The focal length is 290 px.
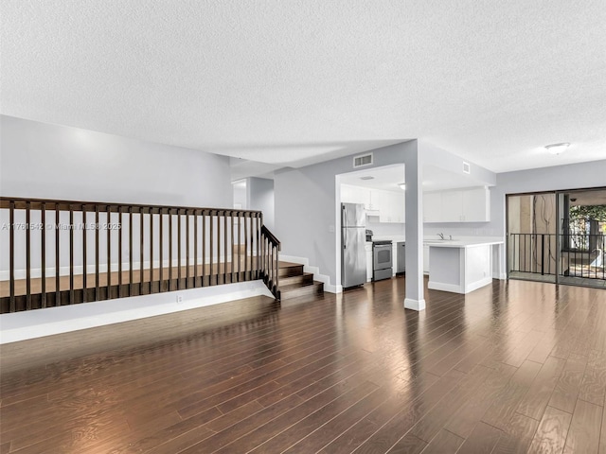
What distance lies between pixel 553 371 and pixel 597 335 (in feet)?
4.84

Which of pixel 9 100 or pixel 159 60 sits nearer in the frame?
pixel 159 60

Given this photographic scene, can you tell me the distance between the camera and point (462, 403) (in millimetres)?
2111

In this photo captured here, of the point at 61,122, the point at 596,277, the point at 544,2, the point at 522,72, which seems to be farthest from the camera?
the point at 596,277

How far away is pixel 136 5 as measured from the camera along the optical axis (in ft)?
5.64

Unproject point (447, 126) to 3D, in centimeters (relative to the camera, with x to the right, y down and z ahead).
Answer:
(188, -131, 380)

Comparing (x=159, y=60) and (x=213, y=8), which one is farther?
(x=159, y=60)

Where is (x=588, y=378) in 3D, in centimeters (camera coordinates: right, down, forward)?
(238, 127, 244)

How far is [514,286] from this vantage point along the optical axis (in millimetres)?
6223

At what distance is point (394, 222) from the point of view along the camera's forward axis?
8.52 metres

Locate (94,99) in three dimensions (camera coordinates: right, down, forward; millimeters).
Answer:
(-2135, -1302, 2990)

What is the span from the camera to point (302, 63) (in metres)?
2.33

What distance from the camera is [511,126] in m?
3.81

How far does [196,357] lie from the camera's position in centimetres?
297

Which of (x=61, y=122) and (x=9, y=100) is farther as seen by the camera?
(x=61, y=122)

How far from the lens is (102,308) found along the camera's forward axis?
404 cm

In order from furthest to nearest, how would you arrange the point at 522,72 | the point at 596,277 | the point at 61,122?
1. the point at 596,277
2. the point at 61,122
3. the point at 522,72

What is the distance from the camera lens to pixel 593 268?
26.4ft

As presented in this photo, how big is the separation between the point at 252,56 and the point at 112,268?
4120 mm

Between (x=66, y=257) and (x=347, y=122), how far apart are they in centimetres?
438

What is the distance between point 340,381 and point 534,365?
1.83 metres

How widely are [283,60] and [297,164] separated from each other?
3756 millimetres

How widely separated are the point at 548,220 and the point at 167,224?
9745 mm
